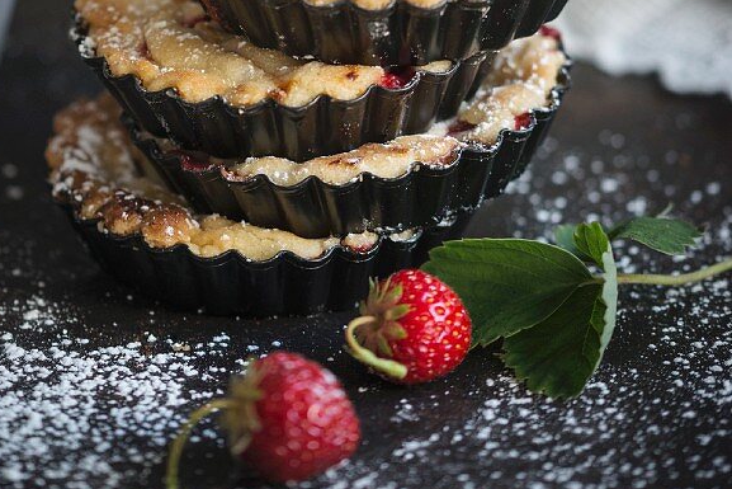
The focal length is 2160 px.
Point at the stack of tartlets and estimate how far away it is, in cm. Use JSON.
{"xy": [325, 57], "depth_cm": 47.6}
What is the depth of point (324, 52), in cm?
47.4
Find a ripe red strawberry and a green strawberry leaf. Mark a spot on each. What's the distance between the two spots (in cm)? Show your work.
Ripe red strawberry: at (281, 421), depth ≈ 43.6 cm
Green strawberry leaf: at (537, 304), depth ≈ 47.9 cm
Offset across the image ≈ 6.0 cm
Depth offset = 47.9 − 43.6 = 4.3 cm
Distance = √(offset across the image² + depth offset²) = √(6.0² + 4.3²) = 7.4 cm
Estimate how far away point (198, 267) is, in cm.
48.5
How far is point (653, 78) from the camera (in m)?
0.62
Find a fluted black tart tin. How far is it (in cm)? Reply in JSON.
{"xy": [397, 18], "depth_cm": 46.1}
